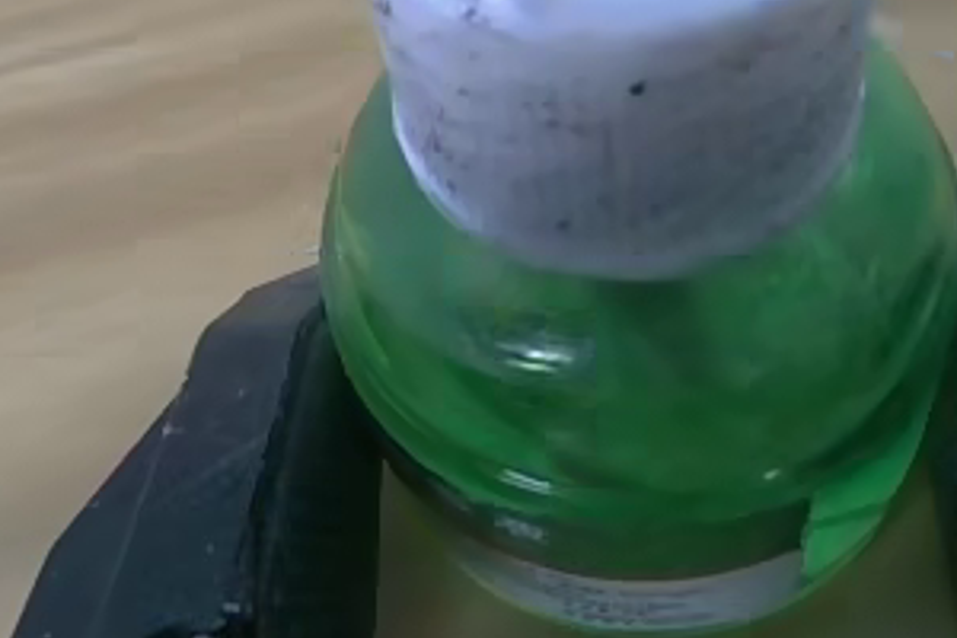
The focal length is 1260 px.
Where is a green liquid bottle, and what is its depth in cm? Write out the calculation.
Location: (661, 457)
Endpoints: (349, 372), (950, 325)
Apparent size = √((950 − 349)² + (372 − 325)²) = 603 px
True size ≈ 3.6 cm
Depth = focal length × true size ÷ apparent size = 1260 × 3.6 ÷ 603 = 7.5 cm
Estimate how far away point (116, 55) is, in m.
0.152
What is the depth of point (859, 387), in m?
0.072
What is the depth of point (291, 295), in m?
0.083
